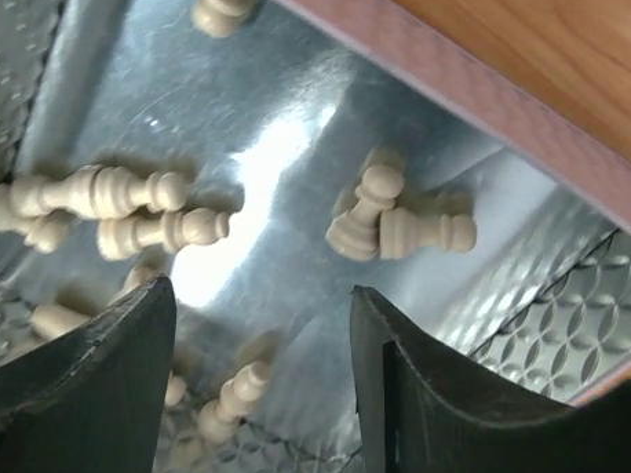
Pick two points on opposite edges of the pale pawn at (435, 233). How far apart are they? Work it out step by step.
Real size ≈ 2.8 cm
Endpoints: (379, 233), (476, 233)
Size in pixels = 476 - 379 = 97 px
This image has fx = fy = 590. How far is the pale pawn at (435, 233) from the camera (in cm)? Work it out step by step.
Depth = focal length * real size / size in pixels = 590 * 2.8 / 97 = 17.0 cm
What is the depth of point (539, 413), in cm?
6.5
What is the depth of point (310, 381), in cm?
23.0
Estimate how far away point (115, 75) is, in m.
0.178
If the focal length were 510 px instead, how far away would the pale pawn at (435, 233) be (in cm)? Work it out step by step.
Depth = focal length * real size / size in pixels = 510 * 2.8 / 97 = 14.7 cm
